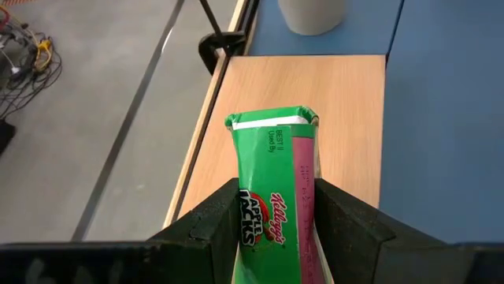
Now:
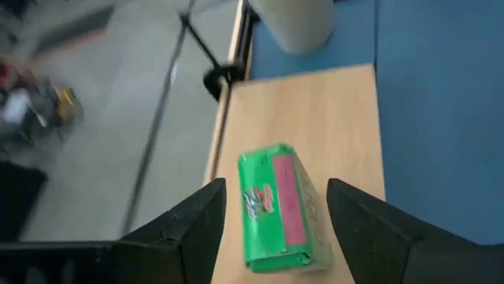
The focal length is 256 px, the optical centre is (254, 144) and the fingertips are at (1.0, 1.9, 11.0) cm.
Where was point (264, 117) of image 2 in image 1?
[260, 96]
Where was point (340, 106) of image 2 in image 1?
[344, 95]
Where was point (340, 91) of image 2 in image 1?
[346, 80]
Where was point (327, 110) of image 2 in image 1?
[330, 97]
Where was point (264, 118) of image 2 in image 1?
[260, 97]
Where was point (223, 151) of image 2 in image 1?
[209, 126]
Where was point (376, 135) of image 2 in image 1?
[378, 130]
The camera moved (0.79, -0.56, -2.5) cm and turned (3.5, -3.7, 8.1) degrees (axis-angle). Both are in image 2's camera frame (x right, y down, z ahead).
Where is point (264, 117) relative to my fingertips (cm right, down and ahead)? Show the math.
Match in image 1: (260, 96)
Lens distortion: small
Corrected for the turn = (260, 96) rotated by (-3.5, 3.7, -8.1) degrees = (271, 110)
Parallax in x = 271 - 264 = 7 px, too small to triangulate
Depth ~ 33.8 cm
Right of the camera = (x - centre x) * depth / focal length = (264 - 254) * 33.8 / 256 = 1.3 cm
Down from the camera = (y - centre y) * depth / focal length = (117 - 144) * 33.8 / 256 = -3.6 cm
From the fingertips = (right, down, depth) - fingertips = (1.3, -3.6, 33.8) - (1.0, 1.9, 11.0) = (0.3, -5.5, 22.8) cm
Between the fingers? no
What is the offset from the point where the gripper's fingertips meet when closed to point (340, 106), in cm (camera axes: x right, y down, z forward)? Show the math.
Match in image 1: (344, 95)
Lens distortion: small
Corrected for the turn = (344, 95) rotated by (-3.5, 3.7, -8.1) degrees = (355, 97)
Parallax in x = 355 - 340 = 15 px
Pixels from centre = 355 - 254 = 101 px
Depth = (focal length * move right - pixels from centre * move ahead) / parallax = (256 * 0.79 - 101 * (-2.5)) / 15 = (202.24 - (-252.5)) / 15 = 454.74 / 15 = 30.3 cm
Right of the camera = (x - centre x) * depth / focal length = (340 - 254) * 30.3 / 256 = 10.2 cm
Down from the camera = (y - centre y) * depth / focal length = (106 - 144) * 30.3 / 256 = -4.5 cm
From the fingertips = (right, down, depth) - fingertips = (10.2, -4.5, 30.3) - (1.0, 1.9, 11.0) = (9.2, -6.4, 19.3) cm
Between the fingers? no
